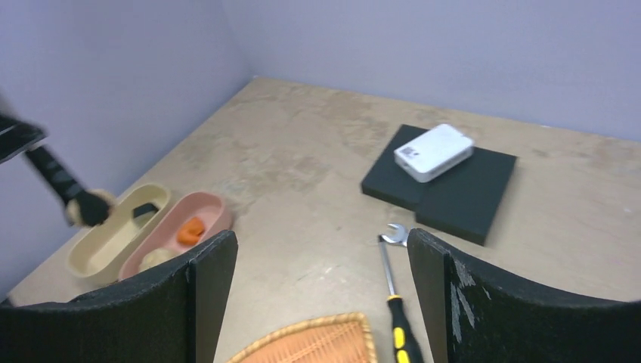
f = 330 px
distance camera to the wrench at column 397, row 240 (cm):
47.0
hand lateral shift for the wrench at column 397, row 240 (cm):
right: 10.3
